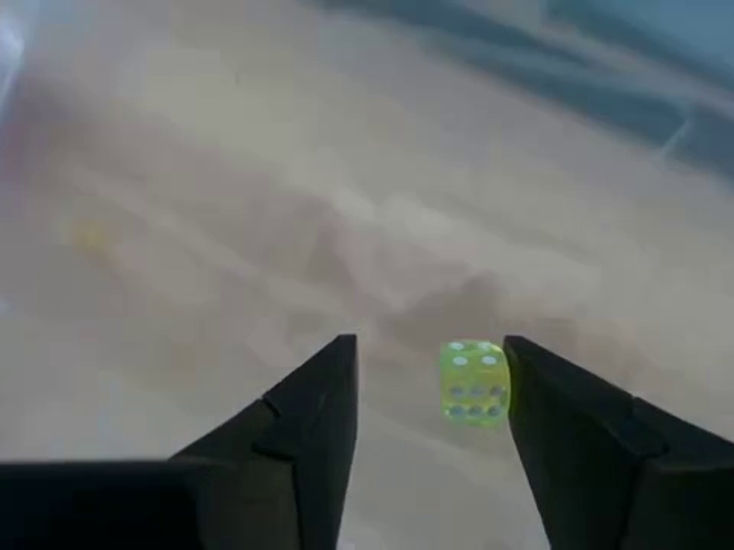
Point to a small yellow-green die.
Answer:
(473, 379)

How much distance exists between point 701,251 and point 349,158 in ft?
0.611

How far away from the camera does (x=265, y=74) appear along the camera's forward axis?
29.1cm

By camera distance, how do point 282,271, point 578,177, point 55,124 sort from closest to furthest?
point 578,177 → point 282,271 → point 55,124

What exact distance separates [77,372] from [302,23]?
0.807 ft

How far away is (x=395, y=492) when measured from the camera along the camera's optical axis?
260 mm

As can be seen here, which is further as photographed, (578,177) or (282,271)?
(282,271)

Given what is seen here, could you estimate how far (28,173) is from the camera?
0.320 meters

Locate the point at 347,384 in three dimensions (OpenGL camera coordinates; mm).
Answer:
(-3, -19, -88)

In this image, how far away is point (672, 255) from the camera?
238 millimetres

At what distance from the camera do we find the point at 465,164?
26.2 centimetres

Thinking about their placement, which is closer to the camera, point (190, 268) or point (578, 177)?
point (578, 177)

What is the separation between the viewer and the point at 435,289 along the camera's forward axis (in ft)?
0.858

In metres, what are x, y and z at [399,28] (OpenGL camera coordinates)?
(0.019, 0.138, -0.274)

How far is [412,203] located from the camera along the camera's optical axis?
0.876ft

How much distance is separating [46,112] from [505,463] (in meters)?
0.346

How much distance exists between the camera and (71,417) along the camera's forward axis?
0.303 meters

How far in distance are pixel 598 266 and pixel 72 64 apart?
0.337 metres
